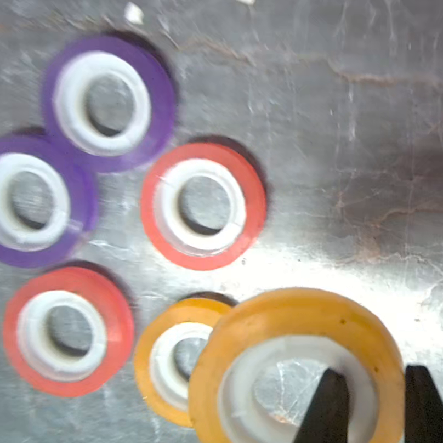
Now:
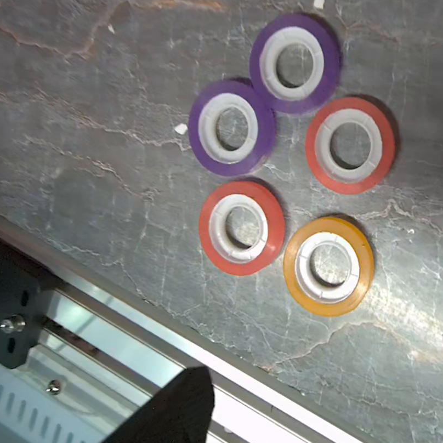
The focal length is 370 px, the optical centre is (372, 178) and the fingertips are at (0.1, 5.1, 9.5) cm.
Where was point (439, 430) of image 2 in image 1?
out of view
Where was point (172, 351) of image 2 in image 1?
out of view
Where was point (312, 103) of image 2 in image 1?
[143, 154]
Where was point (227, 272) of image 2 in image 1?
[55, 393]
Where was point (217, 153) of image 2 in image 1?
[15, 236]
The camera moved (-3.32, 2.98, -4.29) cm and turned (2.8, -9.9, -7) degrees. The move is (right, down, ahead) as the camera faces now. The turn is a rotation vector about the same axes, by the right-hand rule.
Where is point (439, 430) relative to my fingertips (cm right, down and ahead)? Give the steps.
Same point in image 1: out of view, so can't triangulate
Depth ≈ 21.7 cm
Right of the camera ≈ 3.9 cm
Down from the camera ≈ 13.8 cm
Offset = (right, down, depth) − fingertips = (3.9, 13.8, 21.7) − (0.1, 5.1, 9.5) = (3.8, 8.7, 12.2) cm
Between the fingers? no
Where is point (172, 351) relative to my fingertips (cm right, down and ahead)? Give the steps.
Same point in image 1: out of view, so can't triangulate
Depth ≈ 24.8 cm
Right of the camera ≈ -13.4 cm
Down from the camera ≈ 10.9 cm
Offset = (right, down, depth) − fingertips = (-13.4, 10.9, 24.8) − (0.1, 5.1, 9.5) = (-13.5, 5.8, 15.3) cm
Between the fingers? no
